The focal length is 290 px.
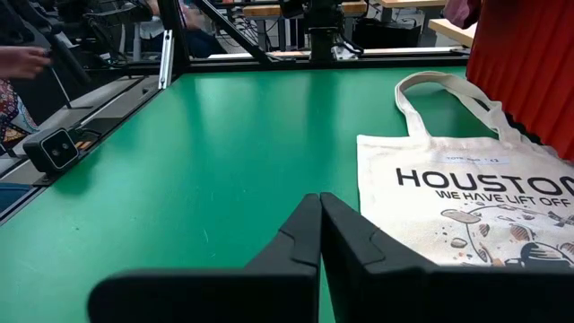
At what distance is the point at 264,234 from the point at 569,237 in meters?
0.272

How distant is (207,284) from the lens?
0.034m

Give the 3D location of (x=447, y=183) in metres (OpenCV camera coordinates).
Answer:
(0.183, 0.024, 0.328)

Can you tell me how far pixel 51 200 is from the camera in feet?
1.149

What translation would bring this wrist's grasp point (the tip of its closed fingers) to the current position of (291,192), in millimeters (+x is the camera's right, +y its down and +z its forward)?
(-4, 16, 230)

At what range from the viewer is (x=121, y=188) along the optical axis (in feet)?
1.195

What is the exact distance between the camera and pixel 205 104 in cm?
58.7

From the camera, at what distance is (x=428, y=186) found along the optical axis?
0.327 m

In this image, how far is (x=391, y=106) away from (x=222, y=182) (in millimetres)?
337

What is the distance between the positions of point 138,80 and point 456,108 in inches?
28.55

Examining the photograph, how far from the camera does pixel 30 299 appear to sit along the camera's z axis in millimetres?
241

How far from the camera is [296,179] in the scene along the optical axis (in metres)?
0.359

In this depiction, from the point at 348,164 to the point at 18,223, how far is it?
1.279ft

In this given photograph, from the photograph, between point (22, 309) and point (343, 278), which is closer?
point (343, 278)

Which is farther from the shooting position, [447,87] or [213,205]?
[447,87]

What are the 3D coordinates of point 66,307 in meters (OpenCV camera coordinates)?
(-0.178, 0.117, 0.233)

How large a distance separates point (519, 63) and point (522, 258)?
300 millimetres

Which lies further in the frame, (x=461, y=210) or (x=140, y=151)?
(x=140, y=151)

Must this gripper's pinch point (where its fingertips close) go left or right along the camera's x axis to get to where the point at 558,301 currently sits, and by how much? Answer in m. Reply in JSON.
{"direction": "right", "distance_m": 0.022}

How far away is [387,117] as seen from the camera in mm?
489

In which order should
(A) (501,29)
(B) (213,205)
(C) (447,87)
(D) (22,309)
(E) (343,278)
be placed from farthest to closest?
(C) (447,87)
(A) (501,29)
(B) (213,205)
(D) (22,309)
(E) (343,278)

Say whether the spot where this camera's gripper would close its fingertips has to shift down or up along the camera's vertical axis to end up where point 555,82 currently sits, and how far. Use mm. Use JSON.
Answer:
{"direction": "up", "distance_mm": 113}

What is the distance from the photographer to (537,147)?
1.212 feet

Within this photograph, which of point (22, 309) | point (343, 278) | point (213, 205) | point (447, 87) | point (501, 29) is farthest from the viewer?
point (447, 87)

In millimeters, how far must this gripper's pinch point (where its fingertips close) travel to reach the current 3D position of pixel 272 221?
199

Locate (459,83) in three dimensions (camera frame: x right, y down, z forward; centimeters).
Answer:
(32.4, -14.7, 53.8)

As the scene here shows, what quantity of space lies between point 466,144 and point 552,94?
0.106 meters
